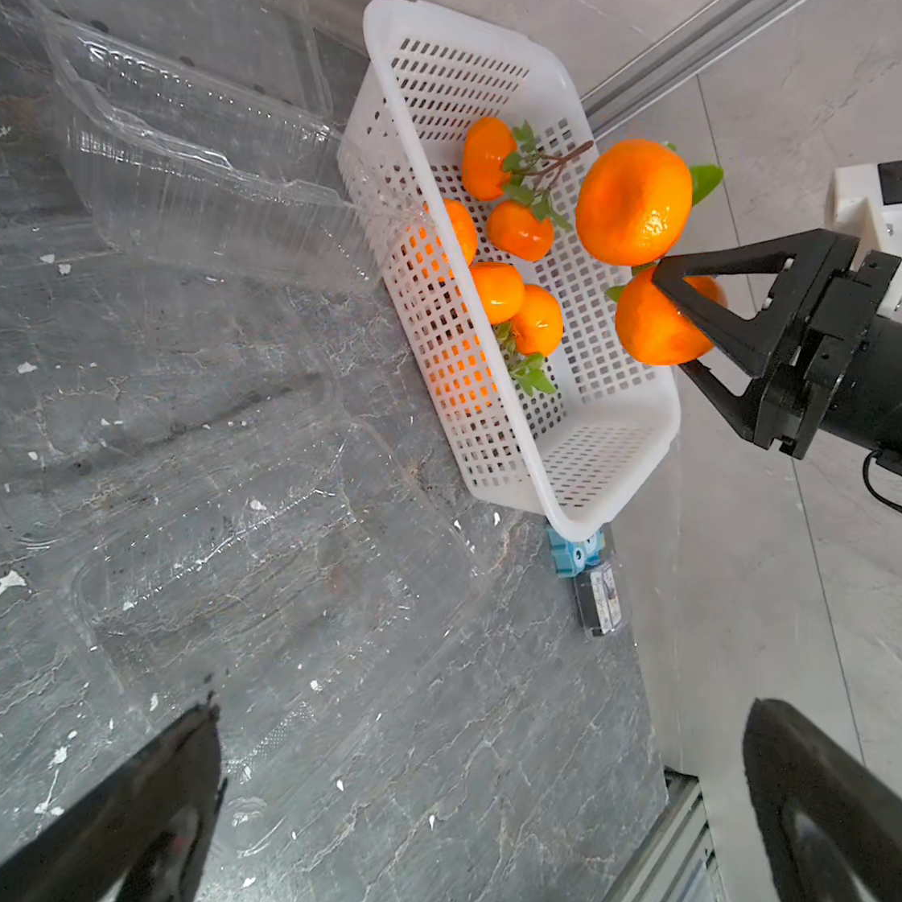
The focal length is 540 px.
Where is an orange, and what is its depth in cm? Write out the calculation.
Location: (638, 188)
Edge pixels: (580, 190), (688, 217)
Size in pixels = √((688 − 580)² + (217 − 190)²) = 111 px
Actual size ≈ 5.8 cm
Distance = focal length × actual size / size in pixels = 540 × 5.8 / 111 = 28.2 cm
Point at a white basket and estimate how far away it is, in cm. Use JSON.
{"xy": [563, 453], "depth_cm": 49.7}
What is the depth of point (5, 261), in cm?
25.0
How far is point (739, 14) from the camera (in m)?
0.515
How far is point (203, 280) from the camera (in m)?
0.316
